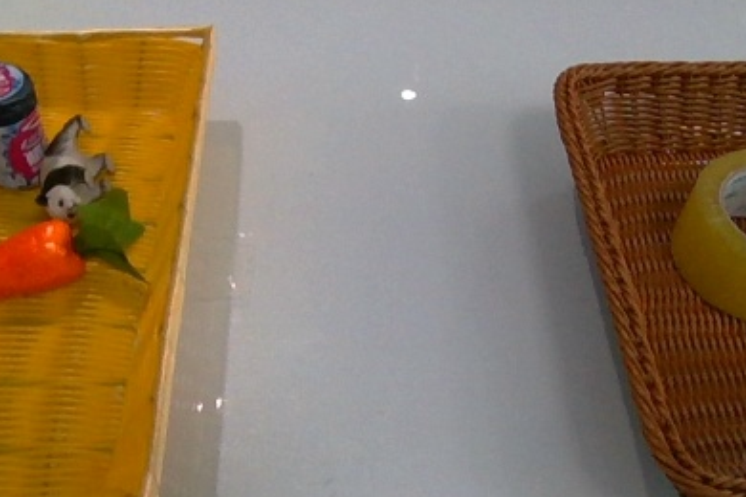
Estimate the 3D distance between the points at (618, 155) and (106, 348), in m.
0.402
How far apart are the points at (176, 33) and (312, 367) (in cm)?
30.7
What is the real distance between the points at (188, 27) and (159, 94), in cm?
5.8
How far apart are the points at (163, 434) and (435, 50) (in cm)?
51.2
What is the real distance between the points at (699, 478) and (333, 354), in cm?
22.9
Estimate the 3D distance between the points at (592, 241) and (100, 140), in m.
0.372
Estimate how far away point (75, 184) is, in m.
0.521
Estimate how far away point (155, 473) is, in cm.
35.8
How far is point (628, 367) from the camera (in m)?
0.392
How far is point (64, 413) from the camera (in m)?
0.457
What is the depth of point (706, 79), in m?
0.568
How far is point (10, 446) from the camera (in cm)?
43.0
